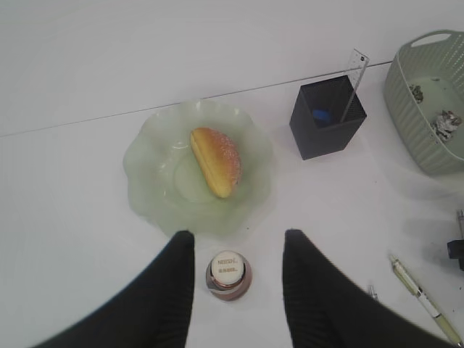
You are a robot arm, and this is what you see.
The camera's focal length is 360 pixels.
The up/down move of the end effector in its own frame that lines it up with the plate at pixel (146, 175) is 13.4 centimeters down.
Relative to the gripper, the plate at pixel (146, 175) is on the left.
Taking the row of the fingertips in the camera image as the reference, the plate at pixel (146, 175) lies above it.
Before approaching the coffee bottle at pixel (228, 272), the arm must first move 0.8 centimeters to the left and 15.3 centimeters down.
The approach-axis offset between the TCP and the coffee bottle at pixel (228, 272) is 18.6 centimeters.
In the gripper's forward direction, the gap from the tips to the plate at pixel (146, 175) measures 38.3 centimeters.
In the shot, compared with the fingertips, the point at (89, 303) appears lower.
